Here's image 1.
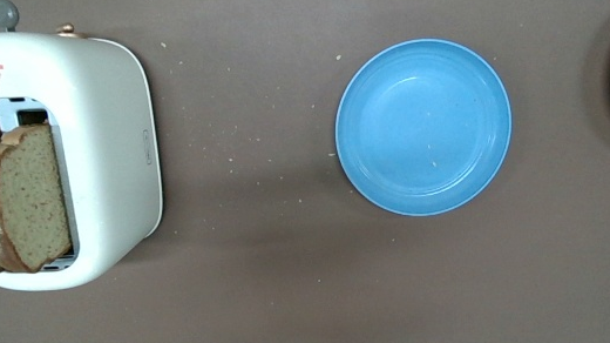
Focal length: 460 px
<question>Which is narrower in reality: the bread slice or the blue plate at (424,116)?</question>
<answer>the bread slice</answer>
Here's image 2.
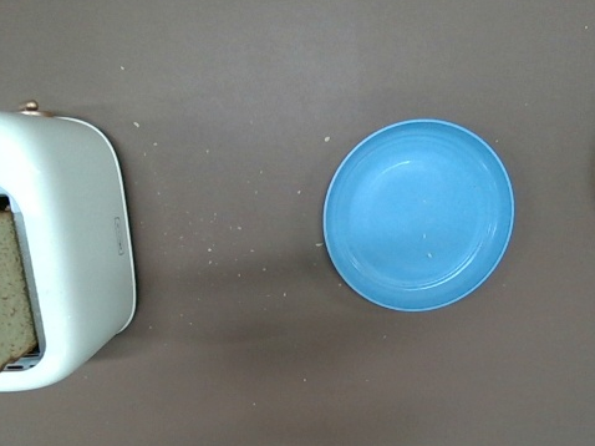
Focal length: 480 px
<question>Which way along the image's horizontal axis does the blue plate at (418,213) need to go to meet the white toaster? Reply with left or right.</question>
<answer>left</answer>
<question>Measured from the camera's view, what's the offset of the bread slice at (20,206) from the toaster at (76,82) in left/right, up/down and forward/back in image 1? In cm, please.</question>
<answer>left 2.5 cm, down 9.9 cm and back 3.2 cm</answer>
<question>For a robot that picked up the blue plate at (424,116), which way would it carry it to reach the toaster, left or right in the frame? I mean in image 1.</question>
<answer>left</answer>
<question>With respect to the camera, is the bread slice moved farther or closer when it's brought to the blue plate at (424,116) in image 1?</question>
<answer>farther</answer>
